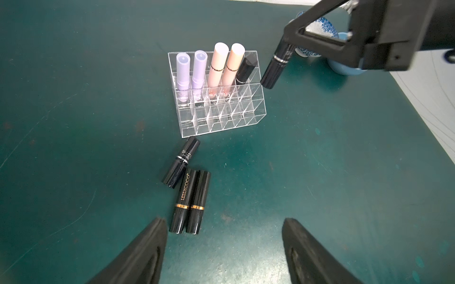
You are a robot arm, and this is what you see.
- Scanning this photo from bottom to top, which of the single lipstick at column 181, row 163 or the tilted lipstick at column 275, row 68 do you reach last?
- the tilted lipstick
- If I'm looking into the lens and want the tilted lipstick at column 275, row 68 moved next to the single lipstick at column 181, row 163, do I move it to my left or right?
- right
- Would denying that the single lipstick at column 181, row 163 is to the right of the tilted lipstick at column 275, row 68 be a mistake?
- no
